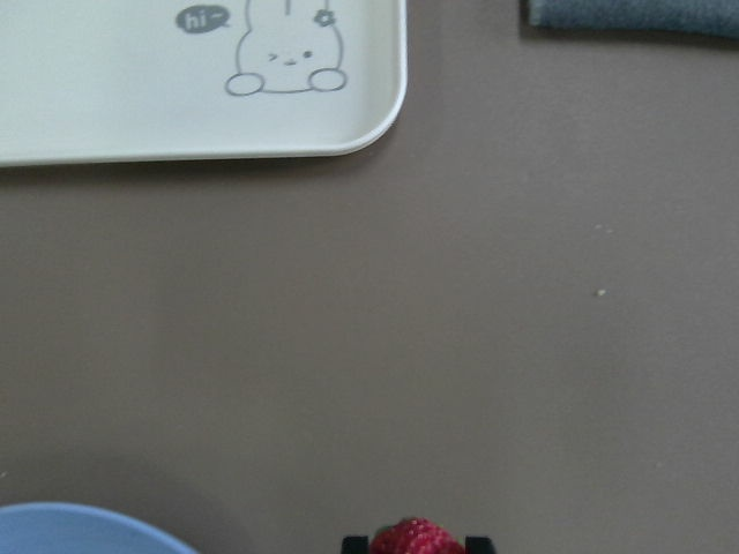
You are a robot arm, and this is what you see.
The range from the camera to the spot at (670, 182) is 23.3 cm.
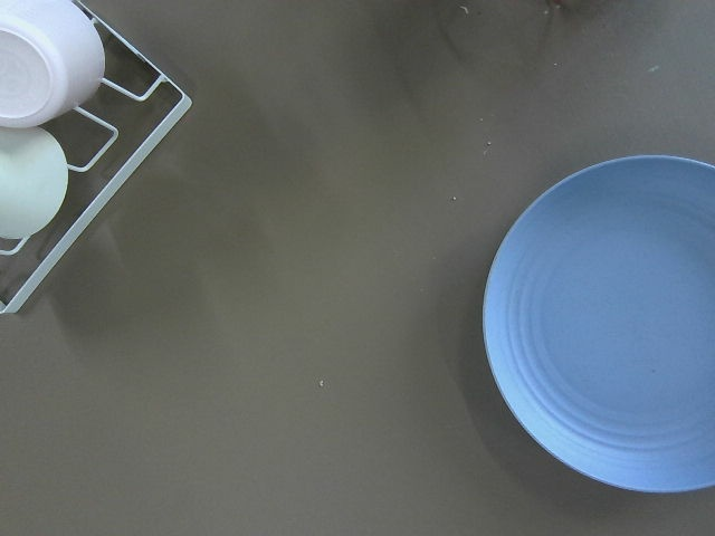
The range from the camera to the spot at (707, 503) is 36.3 cm.
